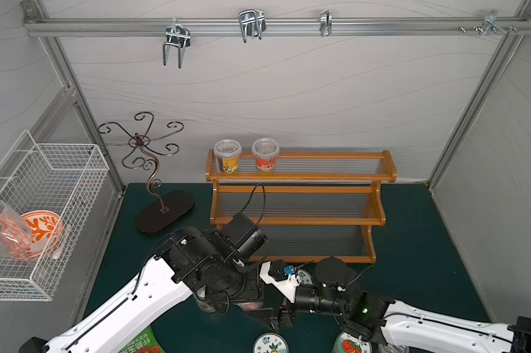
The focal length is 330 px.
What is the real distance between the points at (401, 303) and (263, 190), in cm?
31.8
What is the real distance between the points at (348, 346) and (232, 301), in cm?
34.5
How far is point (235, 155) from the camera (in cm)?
81.9
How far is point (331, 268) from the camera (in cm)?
59.9
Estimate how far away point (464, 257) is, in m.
1.102
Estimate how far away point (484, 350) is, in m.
0.460
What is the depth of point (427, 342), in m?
0.518
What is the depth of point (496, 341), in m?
0.460
